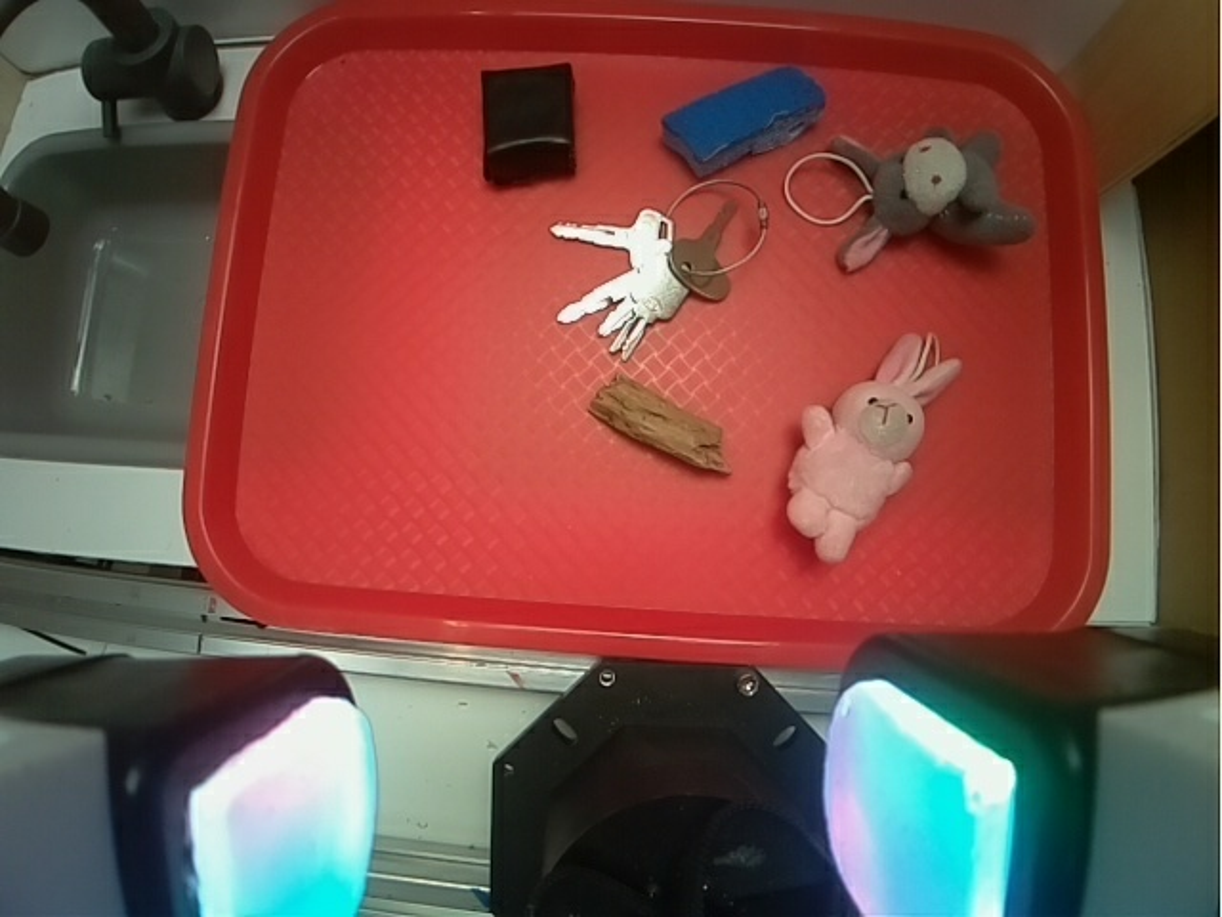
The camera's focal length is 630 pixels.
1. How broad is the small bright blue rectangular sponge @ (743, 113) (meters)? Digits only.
0.034
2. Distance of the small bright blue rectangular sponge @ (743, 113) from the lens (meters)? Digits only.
0.277
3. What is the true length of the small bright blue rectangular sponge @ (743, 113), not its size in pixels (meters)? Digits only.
0.074
